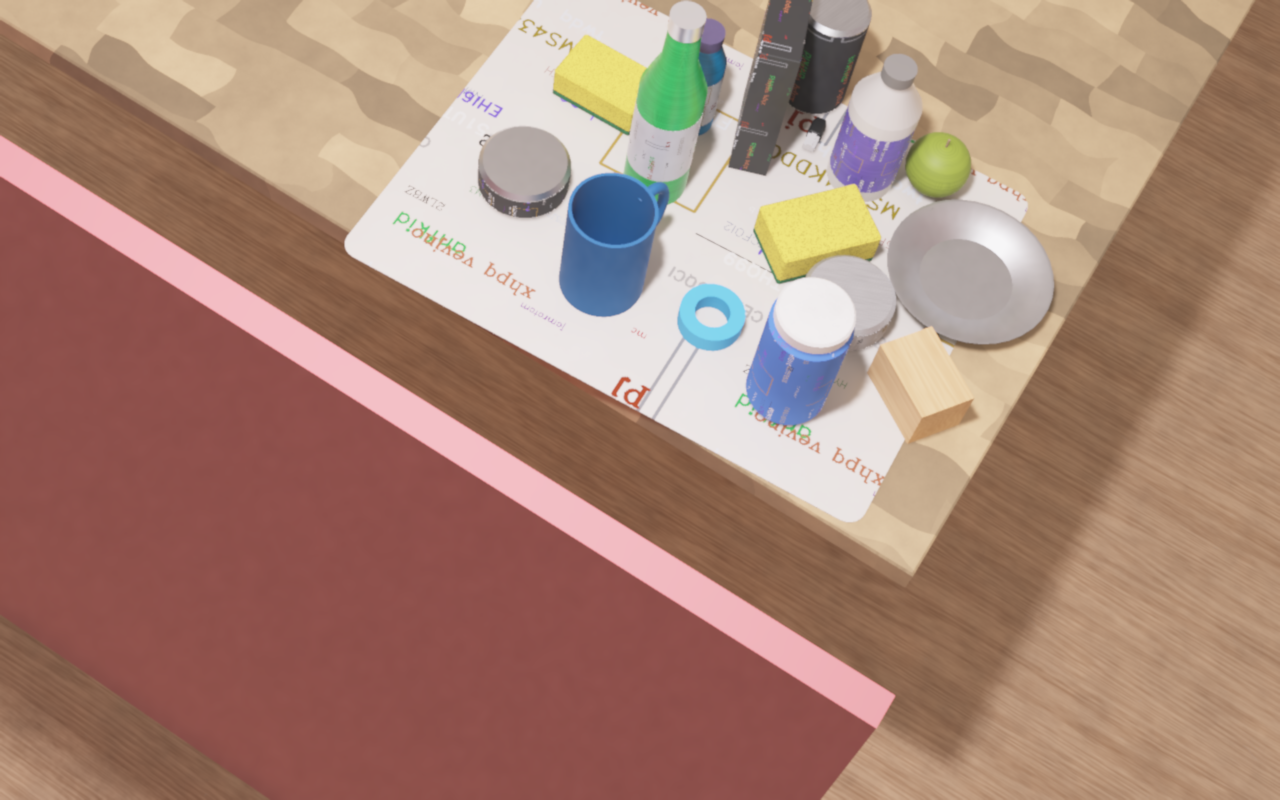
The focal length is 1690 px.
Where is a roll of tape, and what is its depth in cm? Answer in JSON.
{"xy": [716, 301], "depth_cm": 151.6}
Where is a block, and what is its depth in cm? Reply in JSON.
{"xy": [920, 384], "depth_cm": 145.5}
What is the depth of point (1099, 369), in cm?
228.6
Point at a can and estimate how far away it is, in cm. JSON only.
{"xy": [524, 172], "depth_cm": 153.1}
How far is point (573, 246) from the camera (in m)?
1.44
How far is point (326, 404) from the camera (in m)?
0.90
